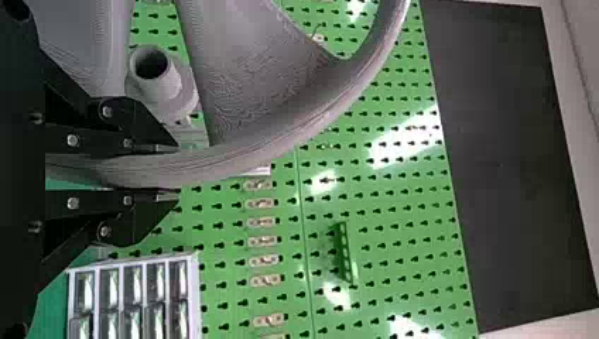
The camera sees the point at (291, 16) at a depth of 37 inches.
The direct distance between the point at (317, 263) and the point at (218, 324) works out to 11 inches.
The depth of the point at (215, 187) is 32 inches.
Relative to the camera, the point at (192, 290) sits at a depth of 25 inches.
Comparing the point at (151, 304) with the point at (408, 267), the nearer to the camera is the point at (151, 304).
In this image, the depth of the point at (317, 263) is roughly 32 inches.
